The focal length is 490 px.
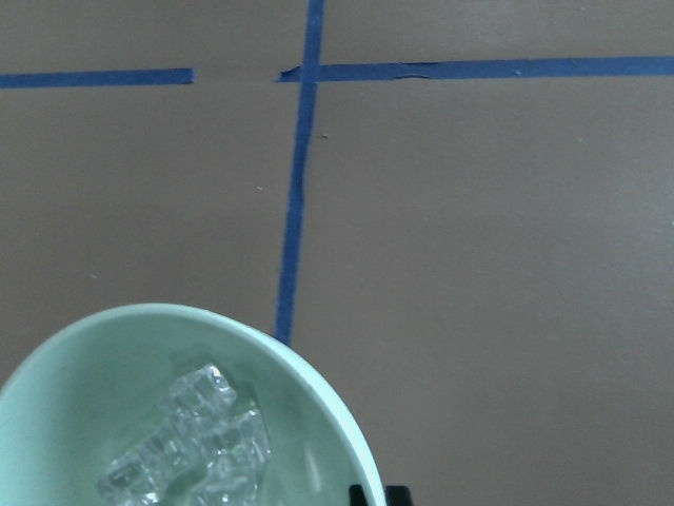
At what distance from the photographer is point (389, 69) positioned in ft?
0.888

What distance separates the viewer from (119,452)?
19.0 cm

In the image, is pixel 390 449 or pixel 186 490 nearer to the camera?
pixel 186 490

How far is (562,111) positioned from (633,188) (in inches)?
2.04

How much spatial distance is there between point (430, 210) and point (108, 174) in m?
0.194

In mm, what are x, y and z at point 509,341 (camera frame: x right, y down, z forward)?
(85, 44, 242)

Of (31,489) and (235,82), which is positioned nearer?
(31,489)

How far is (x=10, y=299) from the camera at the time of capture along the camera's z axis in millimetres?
299

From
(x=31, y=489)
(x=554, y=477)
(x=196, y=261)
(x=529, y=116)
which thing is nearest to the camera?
(x=31, y=489)

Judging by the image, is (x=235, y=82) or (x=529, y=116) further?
(x=235, y=82)

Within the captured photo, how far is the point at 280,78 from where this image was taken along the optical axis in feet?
0.926

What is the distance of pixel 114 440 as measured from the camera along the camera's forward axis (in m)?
0.191

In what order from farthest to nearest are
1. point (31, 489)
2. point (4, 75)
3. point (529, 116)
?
point (4, 75) > point (529, 116) > point (31, 489)

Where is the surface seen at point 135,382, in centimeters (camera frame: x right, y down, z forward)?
(-7.9, 5.1, 19.0)

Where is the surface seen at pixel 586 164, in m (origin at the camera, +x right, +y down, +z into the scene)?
(0.125, -0.044, 0.246)

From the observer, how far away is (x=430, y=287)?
0.830ft

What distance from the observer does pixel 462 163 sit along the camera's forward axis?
0.843 ft

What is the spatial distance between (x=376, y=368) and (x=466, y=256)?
74 millimetres

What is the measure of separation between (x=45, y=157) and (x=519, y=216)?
11.25 inches

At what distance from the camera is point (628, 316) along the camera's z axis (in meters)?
0.233

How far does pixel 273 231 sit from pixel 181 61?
0.122 m

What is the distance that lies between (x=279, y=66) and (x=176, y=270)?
0.434 feet

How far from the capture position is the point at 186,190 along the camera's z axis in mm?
285
